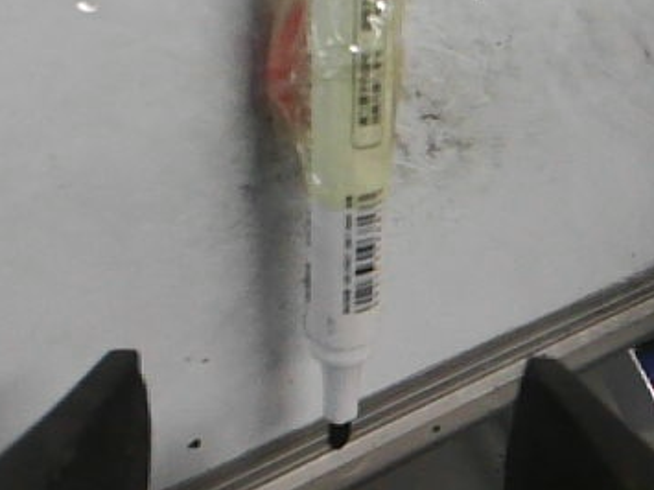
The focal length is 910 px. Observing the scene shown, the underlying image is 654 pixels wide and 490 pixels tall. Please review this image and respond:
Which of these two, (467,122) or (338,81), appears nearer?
(338,81)

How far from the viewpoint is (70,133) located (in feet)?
0.52

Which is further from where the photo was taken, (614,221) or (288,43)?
(614,221)

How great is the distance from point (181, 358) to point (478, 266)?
78 millimetres

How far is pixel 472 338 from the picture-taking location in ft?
0.76

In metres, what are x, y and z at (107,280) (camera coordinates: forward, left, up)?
(0.174, 0.041, -0.007)

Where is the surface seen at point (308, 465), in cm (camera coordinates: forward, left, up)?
(21.3, 0.4, -5.0)

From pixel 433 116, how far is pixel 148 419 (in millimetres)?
116

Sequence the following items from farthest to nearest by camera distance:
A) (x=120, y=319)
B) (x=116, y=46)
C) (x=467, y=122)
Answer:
1. (x=467, y=122)
2. (x=120, y=319)
3. (x=116, y=46)

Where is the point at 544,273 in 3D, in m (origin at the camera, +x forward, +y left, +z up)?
(0.239, -0.057, -0.007)

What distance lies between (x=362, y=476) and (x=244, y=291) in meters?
0.06

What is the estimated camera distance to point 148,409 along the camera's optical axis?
4.09 inches

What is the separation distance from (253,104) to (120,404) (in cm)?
9.0

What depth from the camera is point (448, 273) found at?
0.22 meters

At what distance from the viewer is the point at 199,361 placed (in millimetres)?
192

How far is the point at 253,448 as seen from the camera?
20.8cm

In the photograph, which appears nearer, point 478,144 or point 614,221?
point 478,144

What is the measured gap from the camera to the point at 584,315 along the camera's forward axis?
0.824 feet

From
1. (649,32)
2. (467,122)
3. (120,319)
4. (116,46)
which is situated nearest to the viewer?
(116,46)

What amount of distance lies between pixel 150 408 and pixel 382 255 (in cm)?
10.8

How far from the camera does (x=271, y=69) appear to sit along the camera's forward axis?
175mm

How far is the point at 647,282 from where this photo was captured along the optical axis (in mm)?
262

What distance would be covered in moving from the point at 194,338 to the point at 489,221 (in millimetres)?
78
